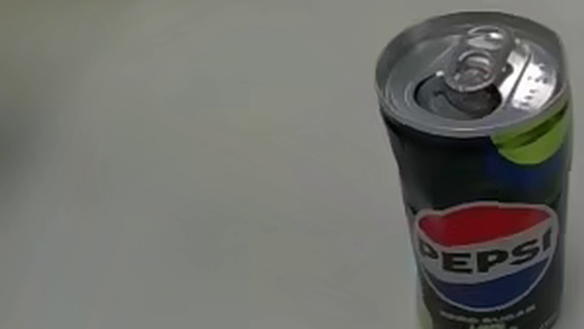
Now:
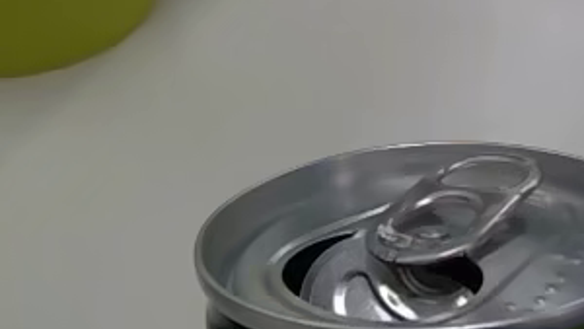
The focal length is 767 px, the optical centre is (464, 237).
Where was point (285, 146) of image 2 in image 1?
out of view
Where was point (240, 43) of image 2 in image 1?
out of view
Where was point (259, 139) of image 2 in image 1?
out of view
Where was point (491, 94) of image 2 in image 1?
out of view
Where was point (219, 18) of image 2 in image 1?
out of view
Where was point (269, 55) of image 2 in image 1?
out of view
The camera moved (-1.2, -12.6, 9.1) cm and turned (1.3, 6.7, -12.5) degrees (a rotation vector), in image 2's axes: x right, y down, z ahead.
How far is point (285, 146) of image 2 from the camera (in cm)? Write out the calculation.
Match in image 1: out of view, so can't triangulate
Depth by eye ≈ 34.7 cm
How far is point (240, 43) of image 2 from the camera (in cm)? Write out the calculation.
Match in image 1: out of view, so can't triangulate
Depth by eye ≈ 39.1 cm
